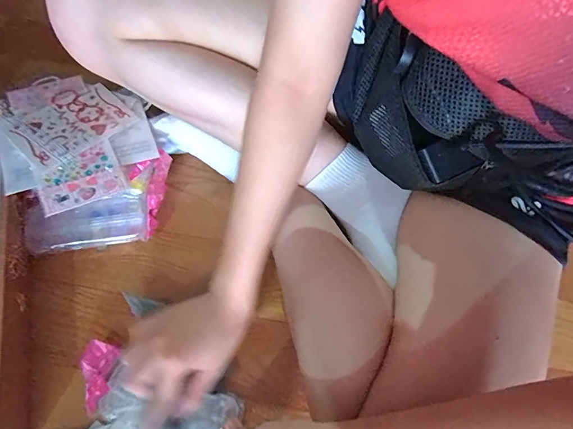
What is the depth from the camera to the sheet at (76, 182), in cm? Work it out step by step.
Edges: (39, 198), (118, 162)
Actual span across the view ≈ 9.1 cm
Span in pixels = √((118 - 39)² + (198 - 162)²) = 87 px
Focal length ≈ 390 px
Distance = focal length · actual span / span in pixels = 390 · 9.1 / 87 = 40.8 cm
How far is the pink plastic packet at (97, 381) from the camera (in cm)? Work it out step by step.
Edges: (110, 344), (87, 414)
Actual span across the view ≈ 7.1 cm
Span in pixels = √((110 - 87)² + (414 - 344)²) = 74 px
Distance = focal length · actual span / span in pixels = 390 · 7.1 / 74 = 37.4 cm
